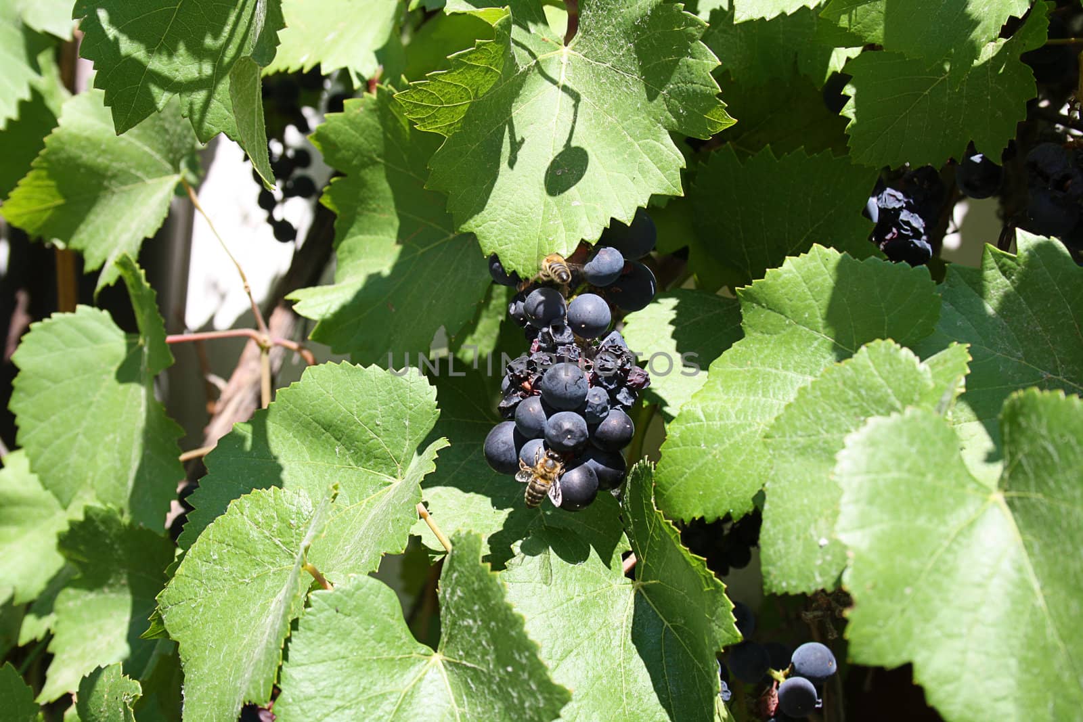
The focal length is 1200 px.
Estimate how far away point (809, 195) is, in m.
0.374
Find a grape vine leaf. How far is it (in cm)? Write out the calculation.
Pixel: (780, 367)
Edges: (658, 501), (884, 261)
Span in the image = sqrt((884 - 658)^2 + (501 - 261)^2) = 330 px
True span ≈ 8.6 cm
Depth = focal length * true span / span in the image = 1200 * 8.6 / 330 = 31.3 cm
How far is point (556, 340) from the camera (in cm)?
33.0
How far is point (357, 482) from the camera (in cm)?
35.1
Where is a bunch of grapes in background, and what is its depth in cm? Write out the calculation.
Pixel: (574, 363)
Edges: (561, 505), (615, 222)
Span in the image = sqrt((615 - 561)^2 + (505 - 222)^2) = 288 px
True span ≈ 8.0 cm
Depth = focal length * true span / span in the image = 1200 * 8.0 / 288 = 33.3 cm
